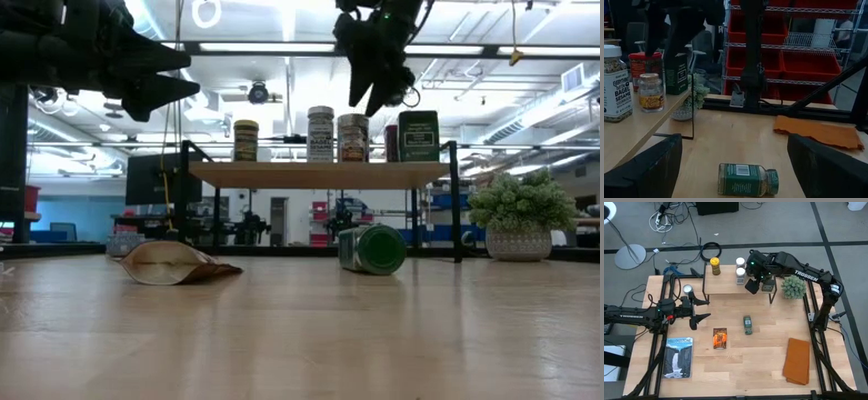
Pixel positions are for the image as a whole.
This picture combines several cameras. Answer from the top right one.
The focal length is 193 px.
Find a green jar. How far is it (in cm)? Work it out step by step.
Pixel: (745, 179)
Edges: (718, 178), (779, 182)
Size in the image = sqrt((779 - 718)**2 + (182 - 178)**2) = 61 px
Actual size ~ 10.6 cm
Depth = focal length * actual size / size in the image = 193 * 10.6 / 61 = 33.5 cm
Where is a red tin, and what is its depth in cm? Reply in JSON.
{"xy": [642, 62], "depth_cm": 38.0}
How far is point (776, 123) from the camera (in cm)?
61.6
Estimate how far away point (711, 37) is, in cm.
340.2
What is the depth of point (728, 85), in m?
2.117
